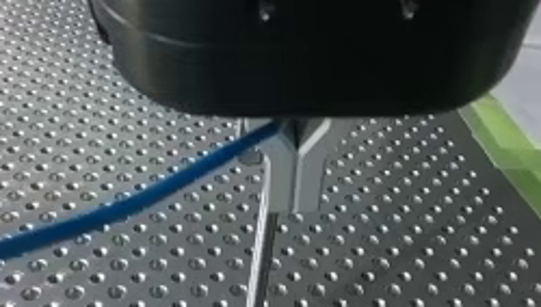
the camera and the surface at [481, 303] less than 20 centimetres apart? nope
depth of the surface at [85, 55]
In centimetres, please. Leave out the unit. 54.6
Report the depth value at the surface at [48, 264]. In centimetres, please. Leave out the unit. 32.5
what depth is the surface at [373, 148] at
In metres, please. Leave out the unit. 0.464
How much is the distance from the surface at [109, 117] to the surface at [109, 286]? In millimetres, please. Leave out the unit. 171
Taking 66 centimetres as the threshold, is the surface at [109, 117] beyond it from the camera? nope
